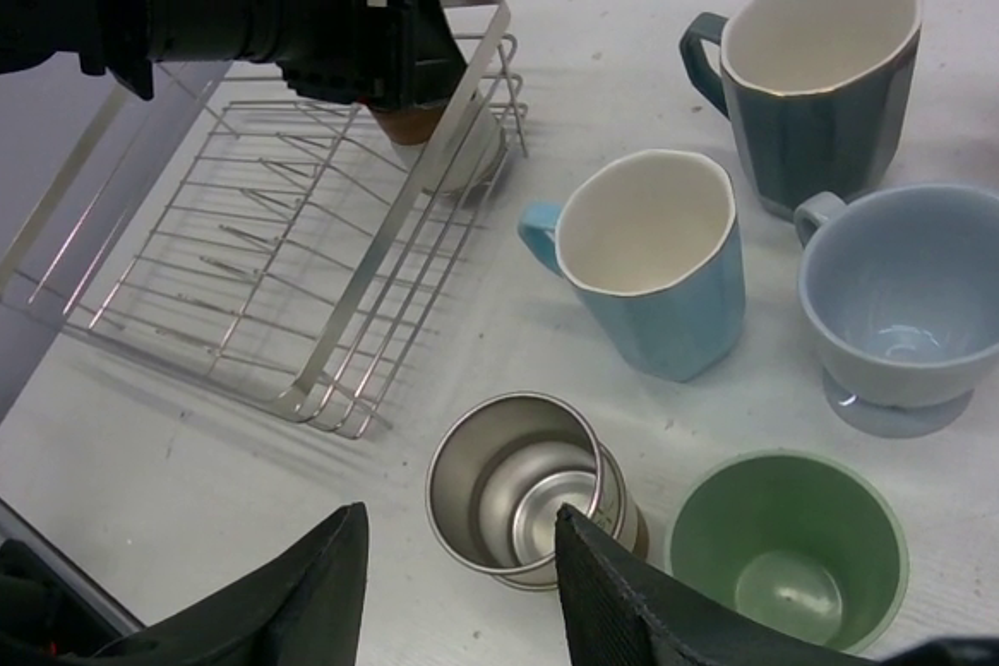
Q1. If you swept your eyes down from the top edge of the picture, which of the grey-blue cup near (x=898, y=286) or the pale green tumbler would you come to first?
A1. the grey-blue cup

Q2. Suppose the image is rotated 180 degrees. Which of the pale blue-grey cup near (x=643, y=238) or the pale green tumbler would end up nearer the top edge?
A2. the pale green tumbler

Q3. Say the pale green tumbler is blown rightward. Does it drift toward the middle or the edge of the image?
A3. the edge

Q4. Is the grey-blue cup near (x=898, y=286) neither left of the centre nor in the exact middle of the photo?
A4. yes

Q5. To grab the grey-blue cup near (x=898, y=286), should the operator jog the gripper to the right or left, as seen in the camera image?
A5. right

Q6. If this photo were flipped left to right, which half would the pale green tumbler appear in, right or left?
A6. left

